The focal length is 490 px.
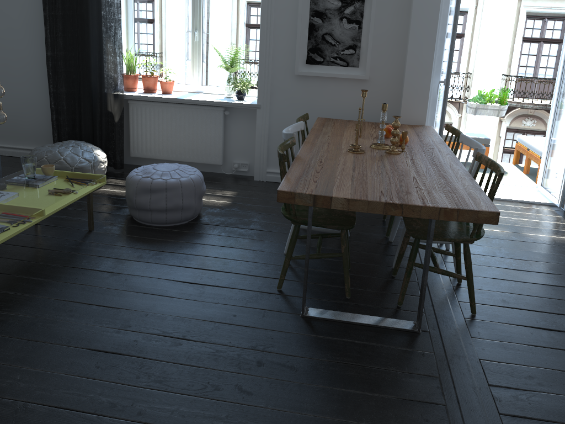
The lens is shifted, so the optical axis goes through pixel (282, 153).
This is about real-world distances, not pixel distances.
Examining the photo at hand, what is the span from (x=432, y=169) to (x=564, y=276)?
1.24 m

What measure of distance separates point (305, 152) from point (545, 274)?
178 centimetres

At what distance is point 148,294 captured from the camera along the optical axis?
2695 millimetres

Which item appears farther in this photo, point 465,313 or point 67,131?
point 67,131

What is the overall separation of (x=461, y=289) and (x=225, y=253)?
1500 mm

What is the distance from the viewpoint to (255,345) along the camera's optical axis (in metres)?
2.30

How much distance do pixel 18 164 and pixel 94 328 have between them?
3266 mm

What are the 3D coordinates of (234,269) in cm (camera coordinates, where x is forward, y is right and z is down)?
(303, -30, 72)

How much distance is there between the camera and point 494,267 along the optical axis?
10.7ft

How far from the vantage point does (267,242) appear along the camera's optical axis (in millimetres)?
3450

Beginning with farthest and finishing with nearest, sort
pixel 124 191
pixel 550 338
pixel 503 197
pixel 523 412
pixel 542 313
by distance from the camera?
pixel 503 197 → pixel 124 191 → pixel 542 313 → pixel 550 338 → pixel 523 412

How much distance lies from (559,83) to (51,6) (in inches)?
194

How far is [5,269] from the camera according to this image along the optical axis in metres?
2.88

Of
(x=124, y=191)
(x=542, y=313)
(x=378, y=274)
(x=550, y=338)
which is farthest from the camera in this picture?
(x=124, y=191)

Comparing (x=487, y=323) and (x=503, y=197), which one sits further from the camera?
(x=503, y=197)

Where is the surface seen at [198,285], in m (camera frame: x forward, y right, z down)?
(2.82, -0.49, 0.76)

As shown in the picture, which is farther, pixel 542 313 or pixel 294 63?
pixel 294 63

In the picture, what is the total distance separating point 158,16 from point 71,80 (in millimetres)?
1120

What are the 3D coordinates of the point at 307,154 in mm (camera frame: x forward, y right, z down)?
(3029, 153, 5)

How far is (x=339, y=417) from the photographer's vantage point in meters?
1.90

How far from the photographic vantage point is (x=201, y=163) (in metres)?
4.97

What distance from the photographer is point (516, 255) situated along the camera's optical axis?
11.3 feet

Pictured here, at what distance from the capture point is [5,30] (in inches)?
195
